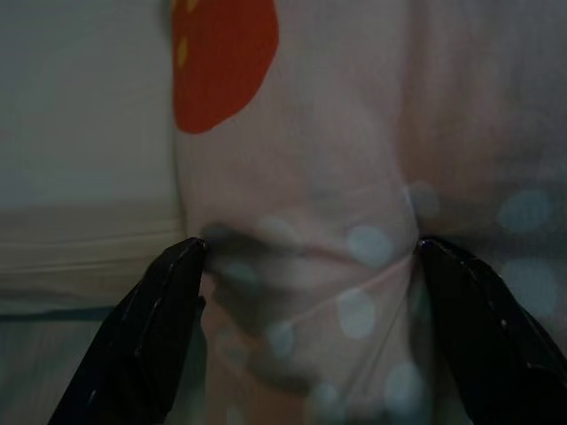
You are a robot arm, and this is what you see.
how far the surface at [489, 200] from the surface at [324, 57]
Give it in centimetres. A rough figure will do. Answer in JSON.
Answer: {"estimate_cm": 5}
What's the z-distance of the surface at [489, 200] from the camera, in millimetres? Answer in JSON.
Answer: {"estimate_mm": 90}
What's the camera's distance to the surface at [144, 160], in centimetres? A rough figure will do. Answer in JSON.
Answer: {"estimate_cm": 19}
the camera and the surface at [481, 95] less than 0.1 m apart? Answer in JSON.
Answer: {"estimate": true}
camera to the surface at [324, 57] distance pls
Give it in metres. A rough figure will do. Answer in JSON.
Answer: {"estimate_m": 0.09}
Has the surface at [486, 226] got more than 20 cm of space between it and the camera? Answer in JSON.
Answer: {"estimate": false}
